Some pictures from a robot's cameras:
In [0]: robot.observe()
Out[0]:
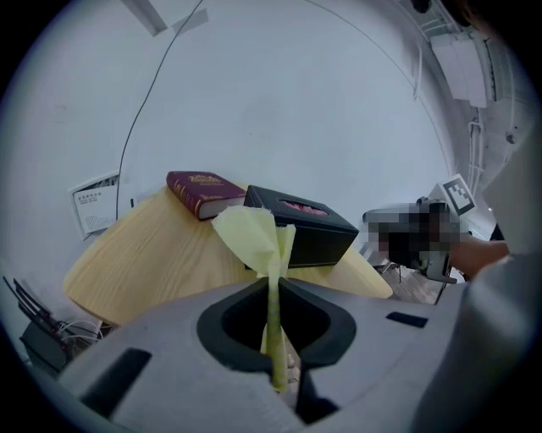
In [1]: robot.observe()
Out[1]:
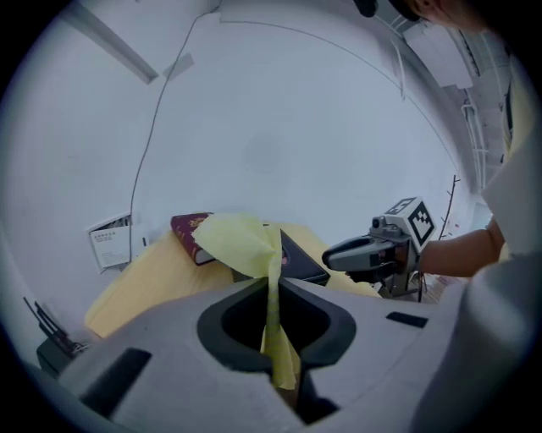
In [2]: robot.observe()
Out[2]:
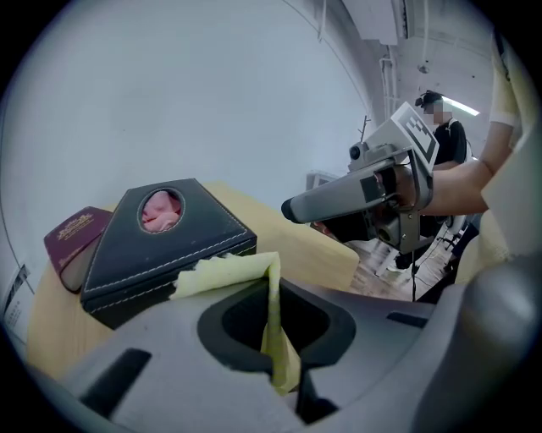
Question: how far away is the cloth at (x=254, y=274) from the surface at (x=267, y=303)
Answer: 2.6 centimetres

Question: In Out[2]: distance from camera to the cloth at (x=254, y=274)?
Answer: 9.7 centimetres

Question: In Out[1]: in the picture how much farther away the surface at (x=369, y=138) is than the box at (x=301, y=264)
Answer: 46.9 centimetres

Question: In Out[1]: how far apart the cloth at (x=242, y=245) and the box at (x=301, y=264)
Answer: 12.1 centimetres

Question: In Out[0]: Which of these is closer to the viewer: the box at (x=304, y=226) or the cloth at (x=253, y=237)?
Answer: the cloth

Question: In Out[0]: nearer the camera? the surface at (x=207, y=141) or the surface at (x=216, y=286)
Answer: the surface at (x=216, y=286)

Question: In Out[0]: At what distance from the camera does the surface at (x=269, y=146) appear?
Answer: 60.8 centimetres

